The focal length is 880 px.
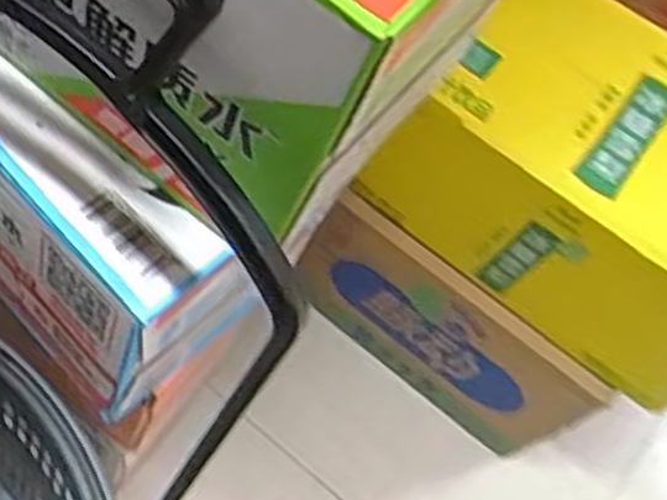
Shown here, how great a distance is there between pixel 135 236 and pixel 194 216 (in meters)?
0.039

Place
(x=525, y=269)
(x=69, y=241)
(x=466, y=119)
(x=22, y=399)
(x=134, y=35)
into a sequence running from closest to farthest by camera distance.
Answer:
(x=134, y=35), (x=69, y=241), (x=22, y=399), (x=466, y=119), (x=525, y=269)

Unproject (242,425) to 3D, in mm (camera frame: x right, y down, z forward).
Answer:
(-114, 215, 1109)

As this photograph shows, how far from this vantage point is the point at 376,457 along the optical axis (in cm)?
114.8

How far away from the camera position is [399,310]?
1090 millimetres

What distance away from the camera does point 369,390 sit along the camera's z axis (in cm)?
118.2

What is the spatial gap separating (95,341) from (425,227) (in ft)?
1.623

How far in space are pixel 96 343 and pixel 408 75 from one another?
26.1 cm

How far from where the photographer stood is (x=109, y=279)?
493 millimetres

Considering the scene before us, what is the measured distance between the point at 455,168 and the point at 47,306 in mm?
448

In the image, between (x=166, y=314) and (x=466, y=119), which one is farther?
(x=466, y=119)

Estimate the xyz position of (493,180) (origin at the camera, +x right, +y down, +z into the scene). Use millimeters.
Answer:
(143, -66, 879)

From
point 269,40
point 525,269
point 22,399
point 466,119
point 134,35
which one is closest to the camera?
point 269,40

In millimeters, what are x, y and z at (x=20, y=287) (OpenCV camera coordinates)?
(-226, 29, 616)

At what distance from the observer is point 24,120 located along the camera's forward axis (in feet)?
1.707

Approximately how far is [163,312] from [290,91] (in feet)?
0.567

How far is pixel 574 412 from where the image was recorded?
1048 millimetres

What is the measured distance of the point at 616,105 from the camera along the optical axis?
0.905m

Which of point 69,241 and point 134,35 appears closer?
point 134,35

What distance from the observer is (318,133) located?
15.78 inches

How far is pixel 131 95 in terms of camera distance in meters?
0.392

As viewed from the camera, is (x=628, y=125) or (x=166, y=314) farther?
(x=628, y=125)

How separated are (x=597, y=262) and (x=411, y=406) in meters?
0.383
